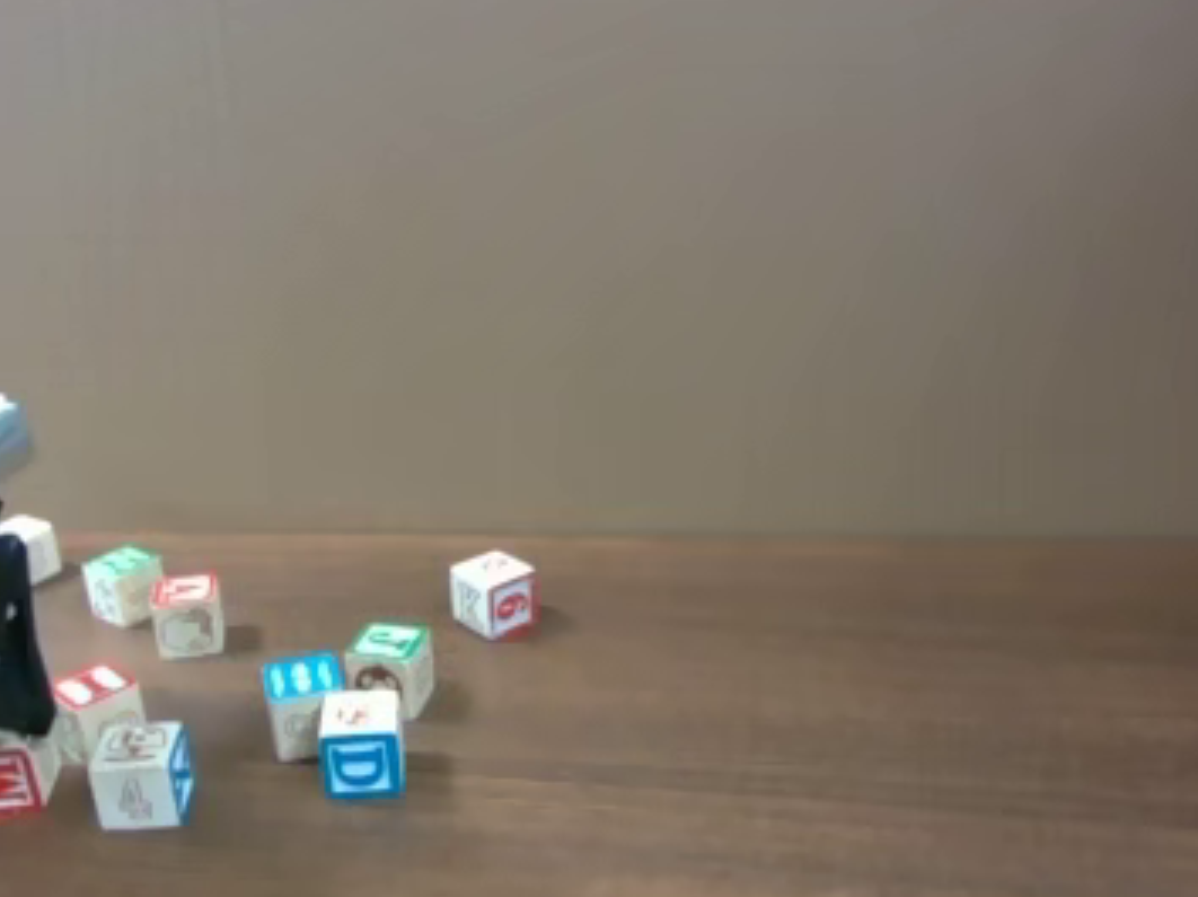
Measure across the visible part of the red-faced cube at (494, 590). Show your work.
Physical size: about 4.0 cm
Endpoints: (494, 553), (494, 638)
Size in pixels = 638 - 553 = 85 px
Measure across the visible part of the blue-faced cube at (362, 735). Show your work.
Physical size: about 3.9 cm
Endpoints: (362, 692), (362, 797)
Size in pixels = 797 - 692 = 105 px
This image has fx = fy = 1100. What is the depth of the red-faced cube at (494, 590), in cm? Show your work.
Distance from the camera = focal length * physical size / size in pixels = 1100 * 4.0 / 85 = 51.8 cm
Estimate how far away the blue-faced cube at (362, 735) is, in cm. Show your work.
Distance from the camera = focal length * physical size / size in pixels = 1100 * 3.9 / 105 = 40.9 cm
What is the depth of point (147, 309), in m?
0.619
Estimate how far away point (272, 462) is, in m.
0.648
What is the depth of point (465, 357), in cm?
60.3
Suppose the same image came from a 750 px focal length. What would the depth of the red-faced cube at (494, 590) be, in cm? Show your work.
Distance from the camera = focal length * physical size / size in pixels = 750 * 4.0 / 85 = 35.3 cm
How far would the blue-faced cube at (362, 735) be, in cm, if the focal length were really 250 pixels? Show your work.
Distance from the camera = focal length * physical size / size in pixels = 250 * 3.9 / 105 = 9.3 cm
